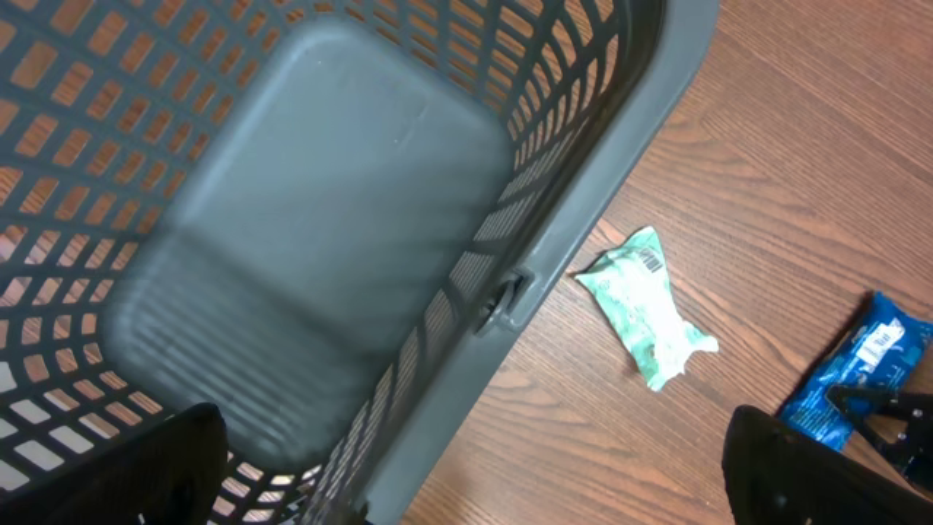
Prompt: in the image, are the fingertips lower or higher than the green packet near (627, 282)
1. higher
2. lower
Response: 2

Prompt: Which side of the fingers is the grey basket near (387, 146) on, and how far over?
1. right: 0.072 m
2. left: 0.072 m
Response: 2

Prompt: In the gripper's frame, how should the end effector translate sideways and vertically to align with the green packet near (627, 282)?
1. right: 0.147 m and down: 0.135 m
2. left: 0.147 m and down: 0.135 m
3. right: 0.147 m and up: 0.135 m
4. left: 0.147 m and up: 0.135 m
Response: 1

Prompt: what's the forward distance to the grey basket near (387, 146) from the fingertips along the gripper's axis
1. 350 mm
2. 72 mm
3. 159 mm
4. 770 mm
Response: 1

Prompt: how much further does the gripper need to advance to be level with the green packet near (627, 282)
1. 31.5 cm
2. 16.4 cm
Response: 1

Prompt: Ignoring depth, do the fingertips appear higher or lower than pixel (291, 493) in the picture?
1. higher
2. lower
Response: 1

